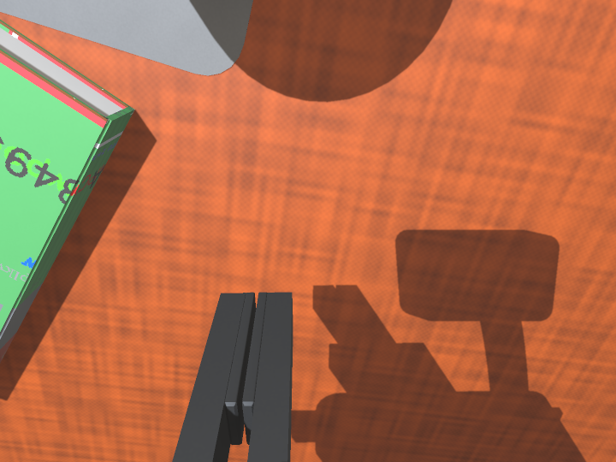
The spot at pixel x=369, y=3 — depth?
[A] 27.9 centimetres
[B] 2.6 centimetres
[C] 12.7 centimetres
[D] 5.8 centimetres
[C]
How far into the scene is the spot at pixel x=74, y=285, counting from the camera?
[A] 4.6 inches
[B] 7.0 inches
[B]
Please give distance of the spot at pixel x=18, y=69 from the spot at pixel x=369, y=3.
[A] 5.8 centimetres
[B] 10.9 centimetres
[B]
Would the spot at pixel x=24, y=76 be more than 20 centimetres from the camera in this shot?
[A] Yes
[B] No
[B]
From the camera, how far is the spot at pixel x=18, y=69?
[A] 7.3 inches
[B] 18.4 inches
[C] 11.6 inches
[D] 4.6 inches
[D]
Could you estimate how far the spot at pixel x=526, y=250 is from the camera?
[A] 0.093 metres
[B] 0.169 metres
[B]
